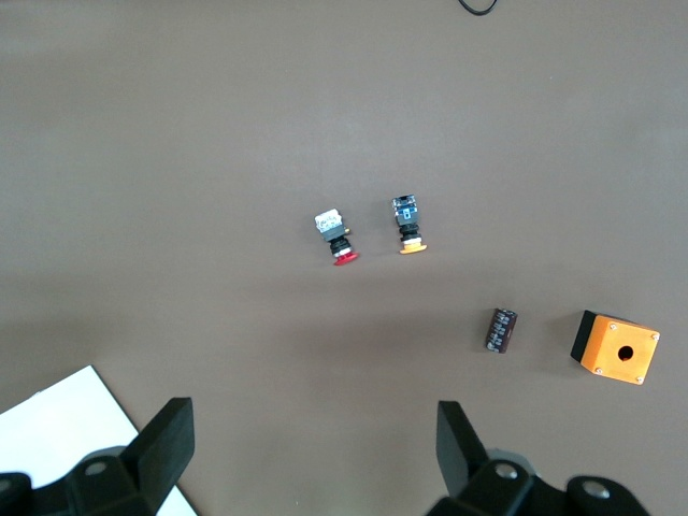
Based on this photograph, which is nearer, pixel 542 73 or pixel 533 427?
pixel 542 73

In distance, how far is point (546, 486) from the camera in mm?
108

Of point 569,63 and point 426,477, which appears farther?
point 426,477

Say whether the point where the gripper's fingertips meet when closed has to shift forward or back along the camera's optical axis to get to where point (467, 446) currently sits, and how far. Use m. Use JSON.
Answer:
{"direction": "back", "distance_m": 0.046}

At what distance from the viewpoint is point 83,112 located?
61.1 cm

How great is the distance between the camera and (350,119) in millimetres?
596

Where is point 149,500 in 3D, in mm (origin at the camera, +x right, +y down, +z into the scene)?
(-57, 70, 120)

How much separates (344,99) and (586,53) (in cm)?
34.0

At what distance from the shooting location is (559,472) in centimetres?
65.8

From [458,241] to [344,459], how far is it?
15.47 inches

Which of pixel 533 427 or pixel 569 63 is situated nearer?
pixel 569 63

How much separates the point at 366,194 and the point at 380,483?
465 millimetres

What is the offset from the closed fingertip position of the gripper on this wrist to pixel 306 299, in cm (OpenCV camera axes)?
(-5.0, 0.1, 47.3)

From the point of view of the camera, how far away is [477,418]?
0.65m

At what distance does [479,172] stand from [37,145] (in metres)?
0.66

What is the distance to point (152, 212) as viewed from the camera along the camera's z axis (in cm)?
62.8

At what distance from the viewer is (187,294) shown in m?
0.64

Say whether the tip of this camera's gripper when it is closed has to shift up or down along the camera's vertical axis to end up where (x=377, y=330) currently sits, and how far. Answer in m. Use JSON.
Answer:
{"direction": "down", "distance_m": 0.049}

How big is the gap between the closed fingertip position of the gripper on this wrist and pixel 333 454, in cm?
56.7

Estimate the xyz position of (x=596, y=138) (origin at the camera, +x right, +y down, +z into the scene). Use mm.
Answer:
(354, -173, 585)

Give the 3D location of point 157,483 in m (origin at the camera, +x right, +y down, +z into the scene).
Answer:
(-0.056, 0.067, 0.123)

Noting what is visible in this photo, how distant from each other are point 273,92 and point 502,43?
12.91 inches

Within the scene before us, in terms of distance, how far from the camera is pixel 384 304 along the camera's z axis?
0.63 meters

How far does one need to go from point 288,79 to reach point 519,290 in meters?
0.46

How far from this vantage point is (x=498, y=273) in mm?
618
